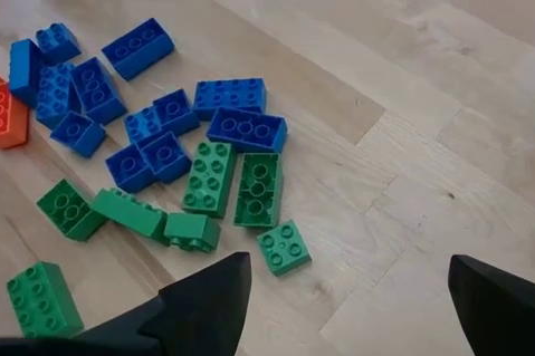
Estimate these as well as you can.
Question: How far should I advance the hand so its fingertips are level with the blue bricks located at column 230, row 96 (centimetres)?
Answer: ~24.9 centimetres.

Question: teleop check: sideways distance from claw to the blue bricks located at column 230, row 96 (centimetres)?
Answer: Left by 9.4 centimetres.

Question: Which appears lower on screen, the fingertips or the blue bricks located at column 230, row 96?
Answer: The fingertips.

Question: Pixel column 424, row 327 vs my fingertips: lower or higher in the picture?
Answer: Lower.

